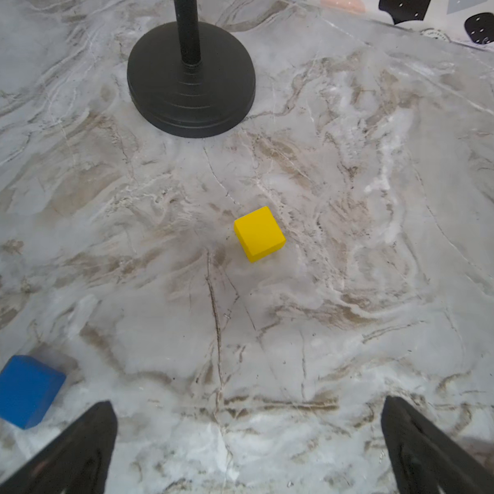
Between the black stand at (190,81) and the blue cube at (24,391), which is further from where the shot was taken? black stand
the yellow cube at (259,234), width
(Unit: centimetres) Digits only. 3.2
